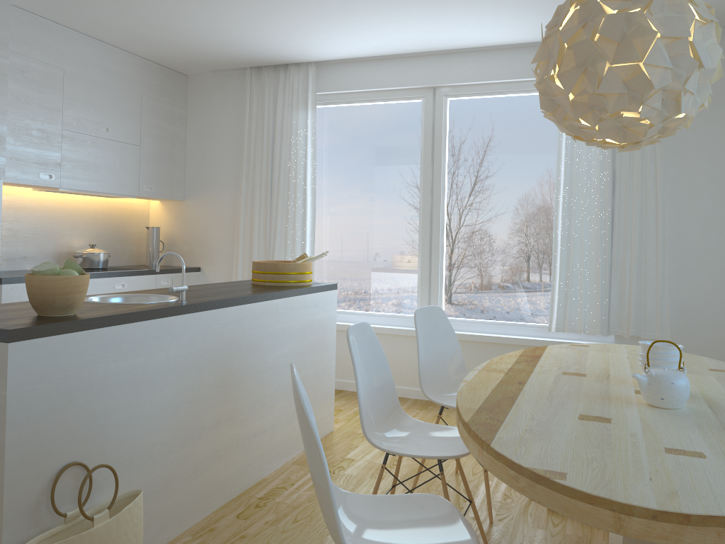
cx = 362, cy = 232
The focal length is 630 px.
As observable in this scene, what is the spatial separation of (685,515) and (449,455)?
3.57 ft

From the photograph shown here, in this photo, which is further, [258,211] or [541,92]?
[258,211]

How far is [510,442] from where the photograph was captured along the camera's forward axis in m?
1.61

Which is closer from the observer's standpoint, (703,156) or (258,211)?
(703,156)

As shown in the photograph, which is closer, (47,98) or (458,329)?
(47,98)

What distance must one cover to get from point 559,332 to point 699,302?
0.94 meters

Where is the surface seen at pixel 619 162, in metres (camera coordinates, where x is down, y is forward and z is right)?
(-0.48, 4.34, 1.78)

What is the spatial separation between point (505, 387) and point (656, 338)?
2.49 meters

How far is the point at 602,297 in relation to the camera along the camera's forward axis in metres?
4.32

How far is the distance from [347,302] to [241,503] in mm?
2468

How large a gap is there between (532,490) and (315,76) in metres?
4.37

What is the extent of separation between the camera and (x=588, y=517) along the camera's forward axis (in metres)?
1.30

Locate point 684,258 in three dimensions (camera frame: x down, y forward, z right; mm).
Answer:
(180, 4257, 2186)

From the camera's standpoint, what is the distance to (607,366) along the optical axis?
8.72 feet

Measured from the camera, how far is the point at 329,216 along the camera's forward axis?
210 inches

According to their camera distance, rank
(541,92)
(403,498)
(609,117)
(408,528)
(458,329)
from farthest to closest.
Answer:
(458,329) > (541,92) > (609,117) > (403,498) > (408,528)

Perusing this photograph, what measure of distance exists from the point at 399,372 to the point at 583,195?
1.95 m

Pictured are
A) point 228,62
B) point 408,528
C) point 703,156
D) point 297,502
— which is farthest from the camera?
point 228,62

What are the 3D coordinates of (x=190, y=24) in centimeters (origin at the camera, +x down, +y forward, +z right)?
(-145, 436, -119)

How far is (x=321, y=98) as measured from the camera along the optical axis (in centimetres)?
534

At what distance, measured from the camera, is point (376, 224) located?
204 inches

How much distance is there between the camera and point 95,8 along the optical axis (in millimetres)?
4100

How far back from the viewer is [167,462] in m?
2.51
